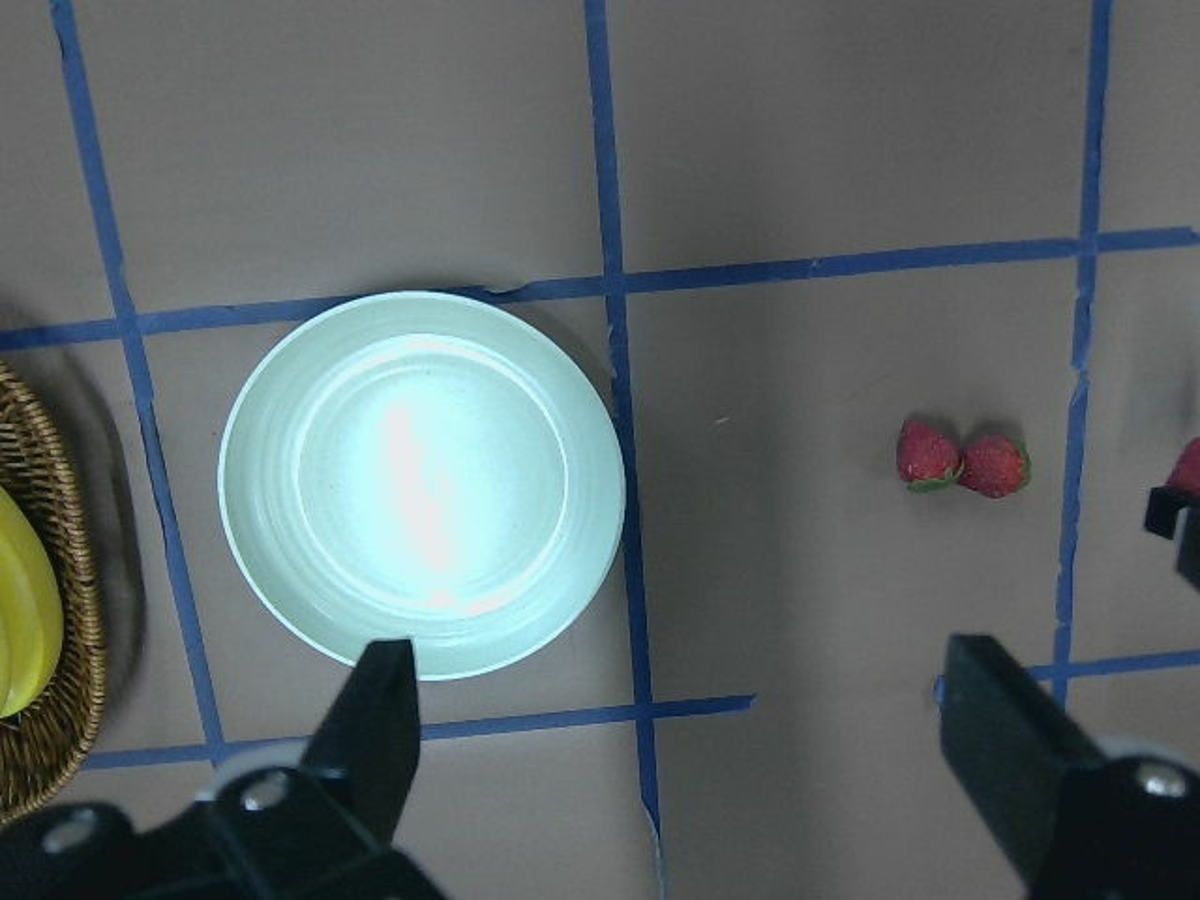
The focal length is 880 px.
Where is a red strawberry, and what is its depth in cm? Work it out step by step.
Location: (927, 454)
Edge pixels: (897, 456), (960, 456)
Apparent span = 960 − 897 = 63 px
Real span ≈ 3.1 cm
Depth = focal length × real span / apparent span = 880 × 3.1 / 63 = 43.3 cm
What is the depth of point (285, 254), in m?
0.421
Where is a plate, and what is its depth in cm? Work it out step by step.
Location: (422, 477)
Edge pixels: (222, 442), (620, 525)
Apparent span = √((620 − 222)² + (525 − 442)²) = 407 px
Real span ≈ 19.8 cm
Depth = focal length × real span / apparent span = 880 × 19.8 / 407 = 42.8 cm
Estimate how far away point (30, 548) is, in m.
0.419
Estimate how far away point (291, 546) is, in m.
0.446
